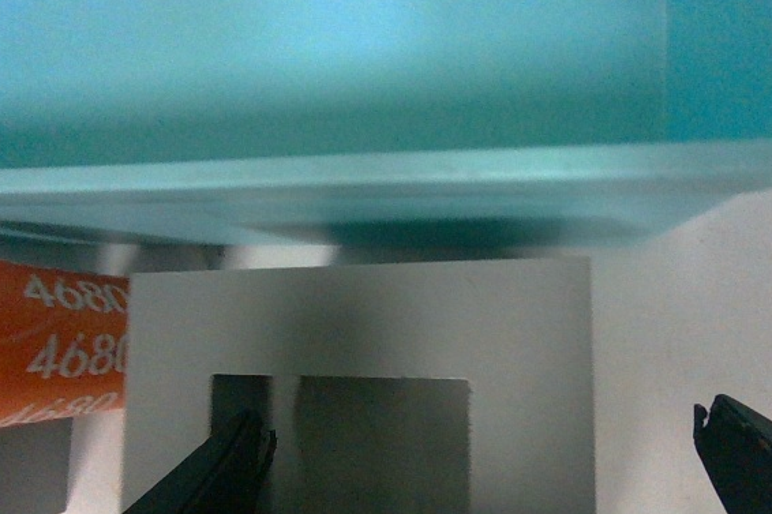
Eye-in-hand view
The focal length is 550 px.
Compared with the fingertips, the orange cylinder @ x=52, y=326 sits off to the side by 0.104 m to the left.
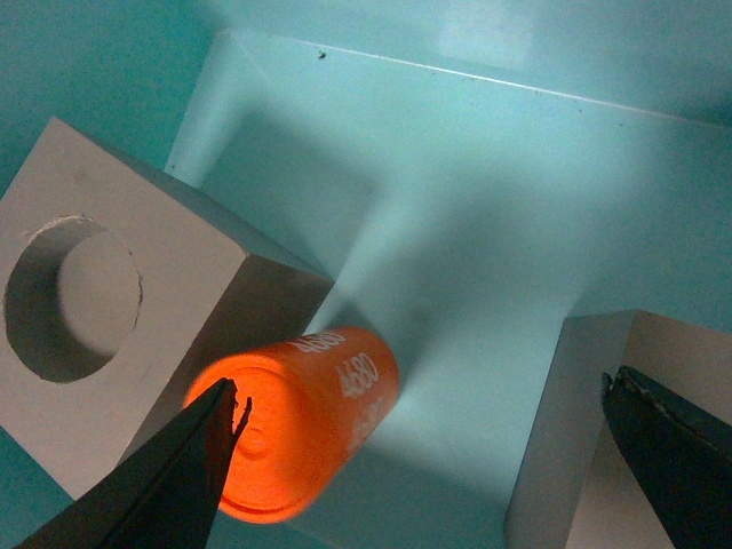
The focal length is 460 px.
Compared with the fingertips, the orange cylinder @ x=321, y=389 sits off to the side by 0.020 m to the left.
